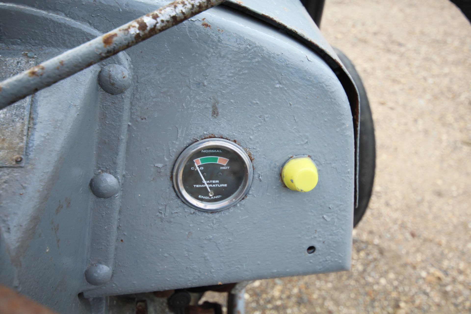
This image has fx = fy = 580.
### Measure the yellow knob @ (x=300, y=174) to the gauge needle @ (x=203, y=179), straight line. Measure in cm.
7.1 cm

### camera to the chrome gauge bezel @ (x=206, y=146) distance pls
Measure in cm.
41.5 cm

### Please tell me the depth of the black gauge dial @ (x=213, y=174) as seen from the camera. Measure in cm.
43.0 cm

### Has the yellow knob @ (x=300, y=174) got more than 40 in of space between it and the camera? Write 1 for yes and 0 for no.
0

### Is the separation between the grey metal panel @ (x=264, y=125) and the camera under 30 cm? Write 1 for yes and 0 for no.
0

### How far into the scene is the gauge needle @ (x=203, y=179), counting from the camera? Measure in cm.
42.8 cm

